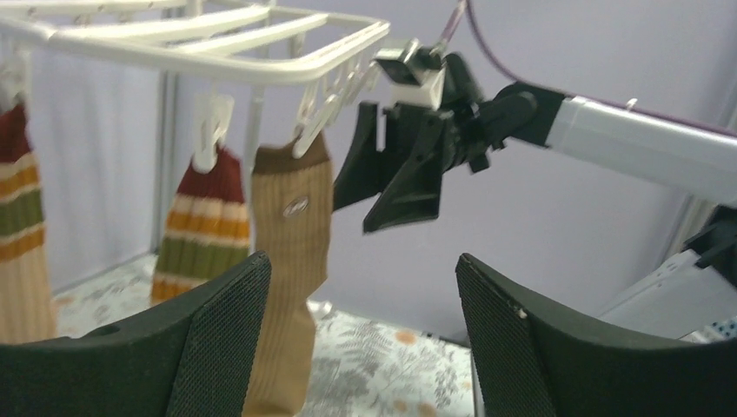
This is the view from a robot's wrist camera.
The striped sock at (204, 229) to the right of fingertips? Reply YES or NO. NO
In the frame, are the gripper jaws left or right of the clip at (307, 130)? right
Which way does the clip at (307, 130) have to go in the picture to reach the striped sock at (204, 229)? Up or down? down
